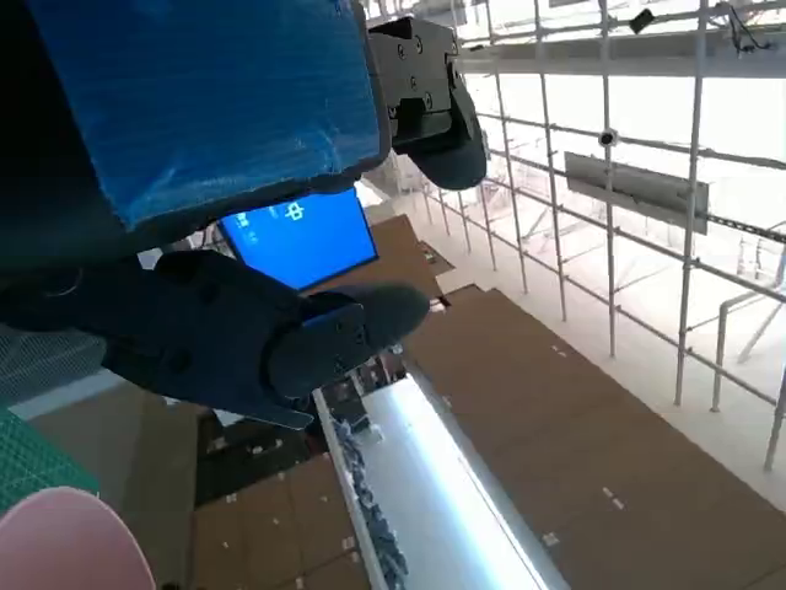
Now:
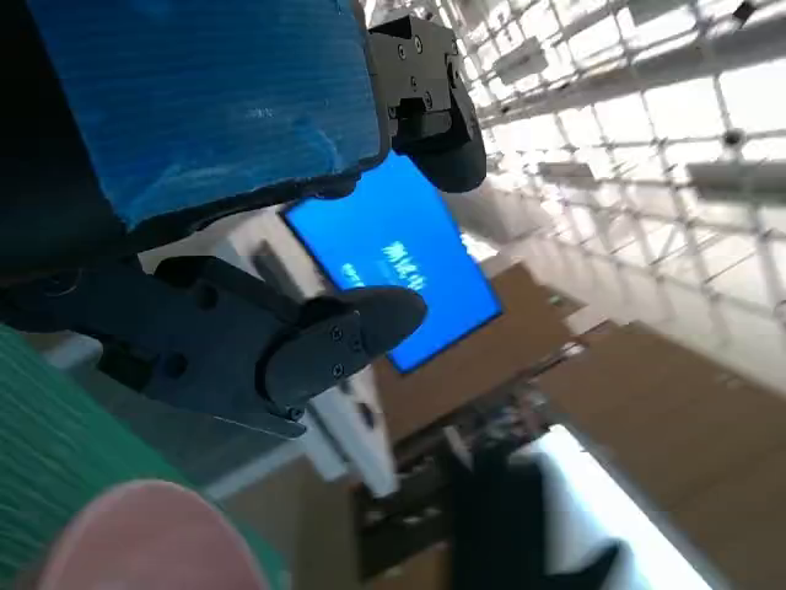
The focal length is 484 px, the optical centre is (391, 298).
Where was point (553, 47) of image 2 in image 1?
[473, 5]
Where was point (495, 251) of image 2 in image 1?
[380, 200]
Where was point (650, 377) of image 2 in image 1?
[498, 341]
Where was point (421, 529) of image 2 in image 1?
[265, 459]
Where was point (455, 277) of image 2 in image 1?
[337, 214]
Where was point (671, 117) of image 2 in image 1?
[562, 104]
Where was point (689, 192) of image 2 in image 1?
[563, 179]
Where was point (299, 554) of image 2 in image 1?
[130, 477]
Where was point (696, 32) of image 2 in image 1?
[600, 29]
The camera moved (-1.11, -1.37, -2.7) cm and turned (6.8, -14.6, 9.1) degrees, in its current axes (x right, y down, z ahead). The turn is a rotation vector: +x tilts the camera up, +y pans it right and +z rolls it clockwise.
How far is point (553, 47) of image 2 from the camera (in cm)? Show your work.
In image 1: (473, 5)
Lens distortion: small
With the camera's turn undone = (473, 5) rotated by (-6.8, 14.6, -9.1) degrees = (553, 44)
Shift in y = 44 − 47 = -3 px, too small to triangulate
Estimated depth ≈ 380.2 cm
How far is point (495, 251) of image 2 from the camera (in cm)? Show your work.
In image 1: (380, 200)
Lens distortion: small
With the camera's turn undone = (380, 200) rotated by (-6.8, 14.6, -9.1) degrees = (493, 250)
Shift in x = 493 − 495 = -2 px, too small to triangulate
Estimated depth ≈ 514.1 cm
